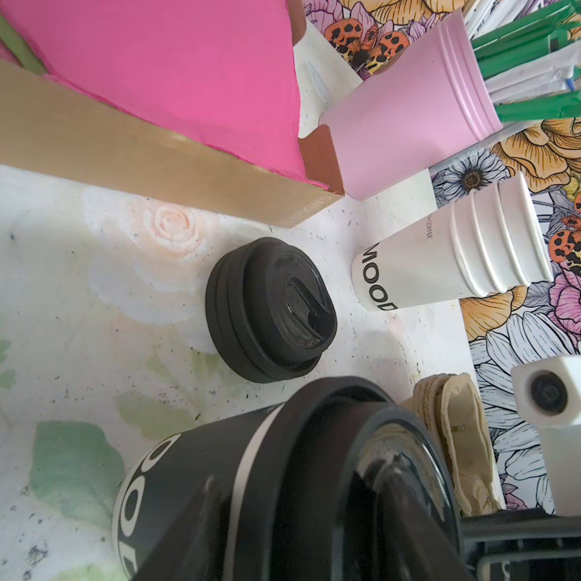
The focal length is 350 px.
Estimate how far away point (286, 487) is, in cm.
8.1
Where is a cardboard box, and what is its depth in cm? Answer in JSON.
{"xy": [29, 124], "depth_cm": 13.2}
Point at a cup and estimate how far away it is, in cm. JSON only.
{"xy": [472, 250], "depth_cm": 27.7}
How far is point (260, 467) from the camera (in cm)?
8.1
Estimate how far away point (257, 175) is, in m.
0.199
